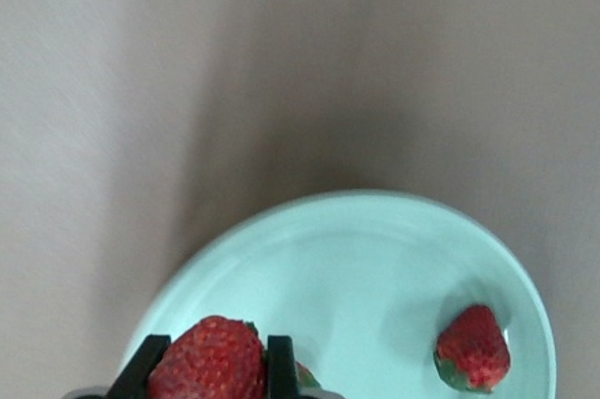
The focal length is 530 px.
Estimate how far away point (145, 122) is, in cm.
22.5
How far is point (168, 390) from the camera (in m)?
0.14
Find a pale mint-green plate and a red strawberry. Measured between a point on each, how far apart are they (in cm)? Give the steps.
Pale mint-green plate: at (360, 275), depth ≈ 24.4 cm
Red strawberry: at (472, 357), depth ≈ 23.5 cm
Offset in the image plane ≈ 6.0 cm
Depth offset = 24.4 − 23.5 = 0.9 cm
Straight-line distance = √(offset in the image plane² + depth offset²) = √(6.0² + 0.9²) = 6.1 cm
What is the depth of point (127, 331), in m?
0.24
